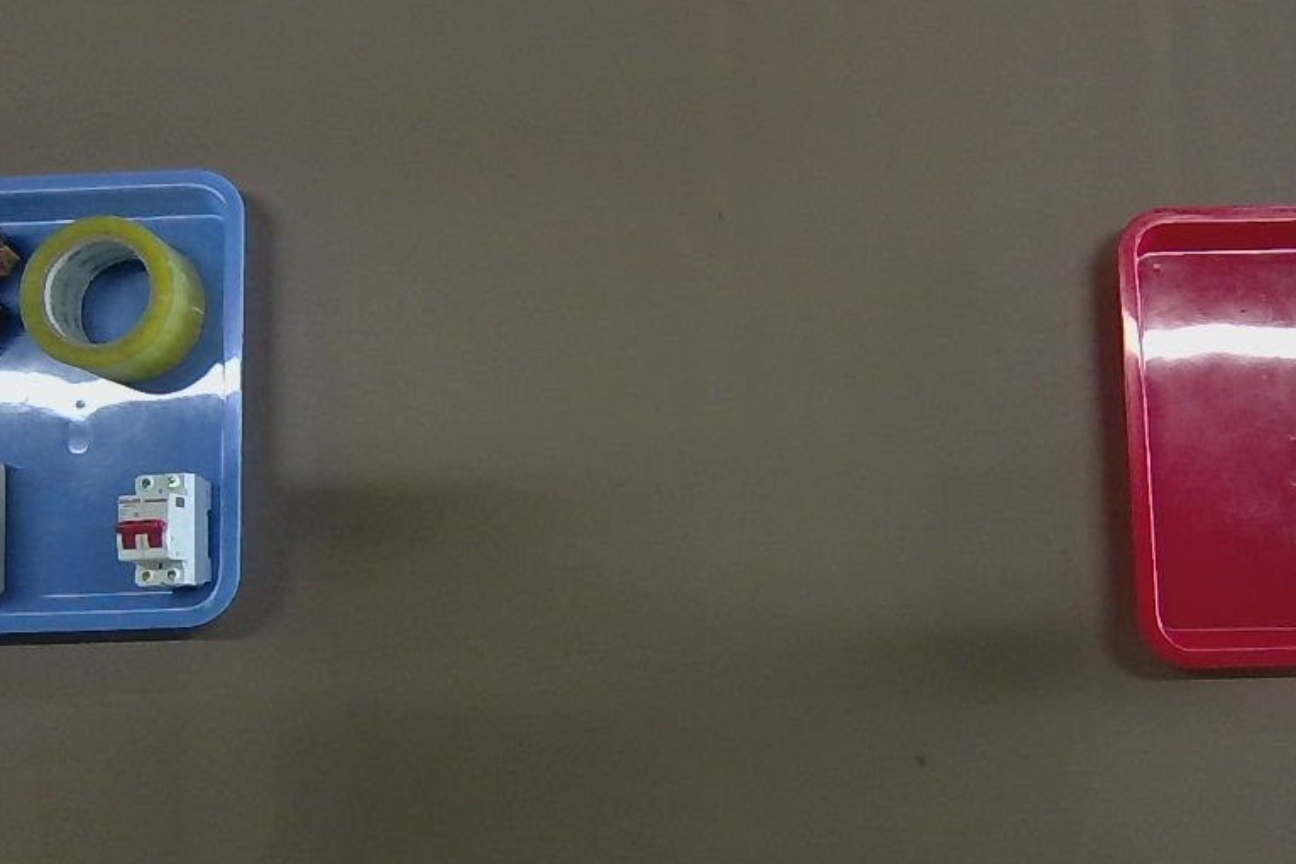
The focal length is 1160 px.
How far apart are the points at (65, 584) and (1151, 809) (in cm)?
80.4
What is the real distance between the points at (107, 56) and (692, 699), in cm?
66.2
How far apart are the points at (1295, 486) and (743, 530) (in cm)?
40.5
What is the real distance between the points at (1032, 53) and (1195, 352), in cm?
25.9
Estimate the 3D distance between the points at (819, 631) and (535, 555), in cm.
21.5
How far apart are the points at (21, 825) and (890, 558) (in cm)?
64.7
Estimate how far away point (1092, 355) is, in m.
0.868
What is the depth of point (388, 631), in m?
0.846
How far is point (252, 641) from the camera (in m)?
0.842
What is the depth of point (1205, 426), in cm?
85.4
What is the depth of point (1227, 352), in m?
0.864
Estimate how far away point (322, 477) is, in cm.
85.6
